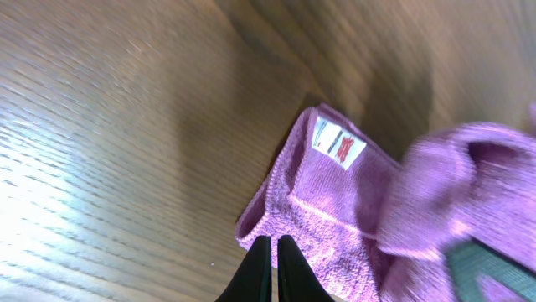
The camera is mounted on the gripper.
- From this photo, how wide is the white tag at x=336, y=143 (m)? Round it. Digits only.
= 0.02
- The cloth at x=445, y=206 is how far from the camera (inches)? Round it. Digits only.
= 5
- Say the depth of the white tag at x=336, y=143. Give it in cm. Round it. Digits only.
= 19
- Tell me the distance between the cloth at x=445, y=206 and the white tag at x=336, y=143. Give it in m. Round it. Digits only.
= 0.08
